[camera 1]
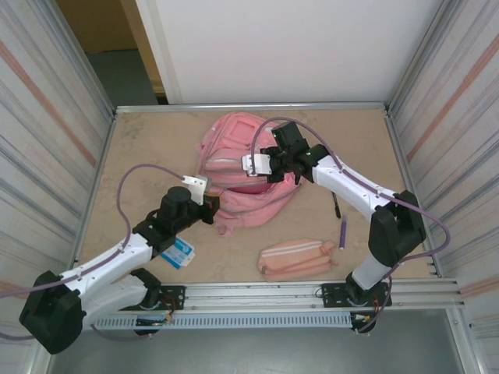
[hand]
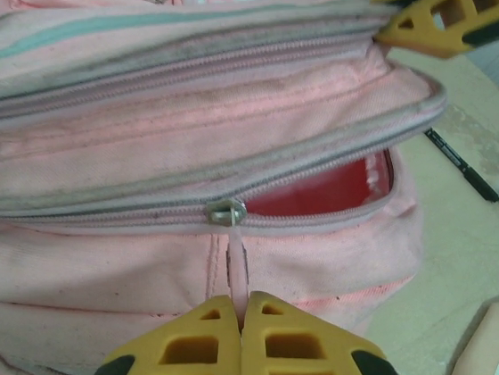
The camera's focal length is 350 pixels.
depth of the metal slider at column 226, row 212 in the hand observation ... 11.8 cm
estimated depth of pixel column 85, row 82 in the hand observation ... 11.9 cm
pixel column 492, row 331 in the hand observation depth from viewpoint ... 28.4 cm
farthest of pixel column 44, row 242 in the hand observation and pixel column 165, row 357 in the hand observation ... pixel column 44, row 242 in the hand observation
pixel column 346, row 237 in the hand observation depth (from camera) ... 14.5 cm
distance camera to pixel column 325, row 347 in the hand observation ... 6.6 cm
